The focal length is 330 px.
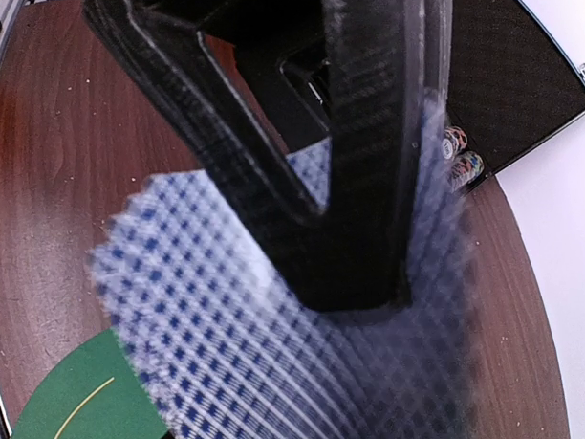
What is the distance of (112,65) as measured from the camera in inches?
12.03

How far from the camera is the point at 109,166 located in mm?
268

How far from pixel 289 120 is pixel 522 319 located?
493mm

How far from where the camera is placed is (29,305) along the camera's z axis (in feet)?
0.660

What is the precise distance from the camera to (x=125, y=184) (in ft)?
0.881

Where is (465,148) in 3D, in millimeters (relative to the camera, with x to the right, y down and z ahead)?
(247, -101, 412)

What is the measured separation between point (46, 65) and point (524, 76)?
0.622 m

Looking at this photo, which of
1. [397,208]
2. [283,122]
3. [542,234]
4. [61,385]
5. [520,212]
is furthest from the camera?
[520,212]

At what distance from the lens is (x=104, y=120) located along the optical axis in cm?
28.1

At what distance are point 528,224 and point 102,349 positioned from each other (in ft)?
1.951

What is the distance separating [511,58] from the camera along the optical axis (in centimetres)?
34.9

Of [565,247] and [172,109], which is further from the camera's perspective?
[565,247]

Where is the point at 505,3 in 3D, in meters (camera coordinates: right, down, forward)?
(0.304, -0.310, 0.323)

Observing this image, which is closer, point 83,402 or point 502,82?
point 83,402

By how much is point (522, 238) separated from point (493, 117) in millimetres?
212

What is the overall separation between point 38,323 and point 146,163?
176mm

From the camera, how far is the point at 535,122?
35.5cm

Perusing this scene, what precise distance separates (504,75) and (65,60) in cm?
57.8

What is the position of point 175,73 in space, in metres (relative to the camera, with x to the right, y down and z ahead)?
(-0.020, -0.025, 0.049)

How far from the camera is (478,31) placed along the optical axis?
14.37 inches

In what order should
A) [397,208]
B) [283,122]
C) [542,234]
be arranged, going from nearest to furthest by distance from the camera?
[397,208] → [283,122] → [542,234]

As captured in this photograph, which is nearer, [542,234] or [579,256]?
[579,256]

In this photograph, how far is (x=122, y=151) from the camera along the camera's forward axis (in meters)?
0.278
